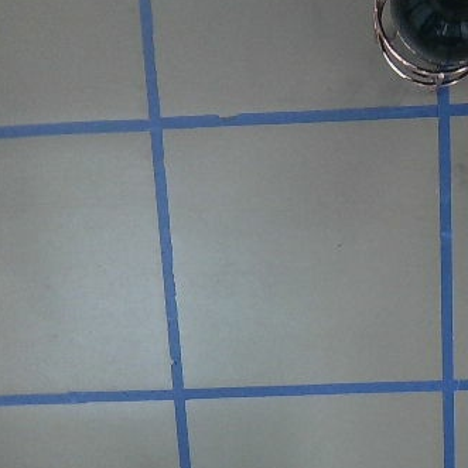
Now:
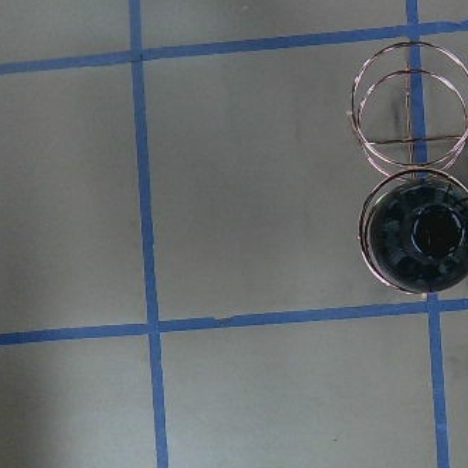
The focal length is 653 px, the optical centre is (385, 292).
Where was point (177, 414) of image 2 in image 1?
[181, 215]
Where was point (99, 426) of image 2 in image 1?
[102, 224]
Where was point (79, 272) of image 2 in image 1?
[76, 62]
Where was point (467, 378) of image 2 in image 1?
out of view
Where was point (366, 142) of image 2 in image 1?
out of view
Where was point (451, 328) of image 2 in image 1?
[461, 134]
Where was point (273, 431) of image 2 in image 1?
[278, 234]
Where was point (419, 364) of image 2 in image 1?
[427, 170]
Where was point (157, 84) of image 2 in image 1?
out of view
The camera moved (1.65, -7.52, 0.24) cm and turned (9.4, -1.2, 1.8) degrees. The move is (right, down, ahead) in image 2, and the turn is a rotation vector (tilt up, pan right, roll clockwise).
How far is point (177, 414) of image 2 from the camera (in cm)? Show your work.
Same point in image 1: (181, 215)
Lens distortion: small
Without the rotation = (181, 215) rotated by (-9.4, 1.2, -1.8) degrees = (196, 329)
Shift in y = 329 - 414 = -85 px
Pixels from centre = 329 - 292 = 37 px
Depth = (focal length × move down - pixels from centre × move ahead) / shift = (653 × (-7.52) - 37 × 0.24) / (-85) = (-4910.56 - 8.88) / (-85) = -4919.44 / (-85) = 57.9 cm
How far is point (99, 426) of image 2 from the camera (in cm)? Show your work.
Same point in image 1: (102, 224)
Lens distortion: small
Without the rotation = (102, 224) rotated by (-9.4, 1.2, -1.8) degrees = (118, 340)
Shift in y = 340 - 426 = -86 px
Pixels from centre = 340 - 292 = 48 px
Depth = (focal length × move down - pixels from centre × move ahead) / shift = (653 × (-7.52) - 48 × 0.24) / (-86) = (-4910.56 - 11.52) / (-86) = -4922.08 / (-86) = 57.2 cm
